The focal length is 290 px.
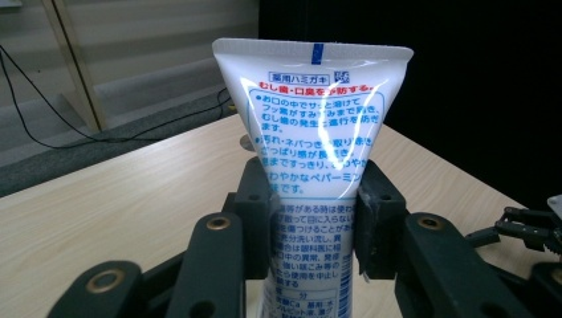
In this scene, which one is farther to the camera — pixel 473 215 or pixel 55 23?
pixel 55 23

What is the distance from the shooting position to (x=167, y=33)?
1381 mm

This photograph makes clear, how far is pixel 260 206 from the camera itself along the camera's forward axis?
75 millimetres

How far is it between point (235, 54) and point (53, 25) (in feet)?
4.436

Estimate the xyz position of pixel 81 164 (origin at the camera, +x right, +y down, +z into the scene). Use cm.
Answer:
(-88.1, 2.5, 126.0)

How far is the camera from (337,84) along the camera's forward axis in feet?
0.288

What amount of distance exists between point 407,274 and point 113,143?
156.7 cm

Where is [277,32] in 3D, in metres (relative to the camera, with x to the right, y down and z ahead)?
(-0.018, -0.647, 1.463)

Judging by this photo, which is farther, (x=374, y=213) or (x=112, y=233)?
(x=112, y=233)

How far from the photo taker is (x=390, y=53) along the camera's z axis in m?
0.089

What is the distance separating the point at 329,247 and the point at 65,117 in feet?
5.455

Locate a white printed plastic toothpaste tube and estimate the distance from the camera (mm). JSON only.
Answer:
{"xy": [312, 133], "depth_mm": 86}

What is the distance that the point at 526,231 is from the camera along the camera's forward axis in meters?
0.327

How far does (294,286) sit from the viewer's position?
86 millimetres

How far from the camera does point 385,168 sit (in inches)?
18.53

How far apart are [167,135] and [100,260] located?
128.9 centimetres

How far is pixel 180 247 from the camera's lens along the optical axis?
0.324m

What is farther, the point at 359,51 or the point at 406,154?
the point at 406,154
